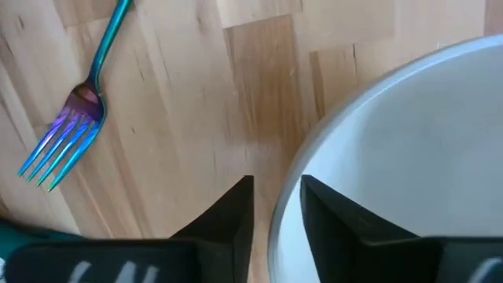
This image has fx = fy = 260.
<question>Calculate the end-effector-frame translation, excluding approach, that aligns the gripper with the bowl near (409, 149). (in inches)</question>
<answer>right 2.8, then up 0.2</answer>
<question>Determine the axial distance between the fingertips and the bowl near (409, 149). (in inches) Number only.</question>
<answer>1.1</answer>
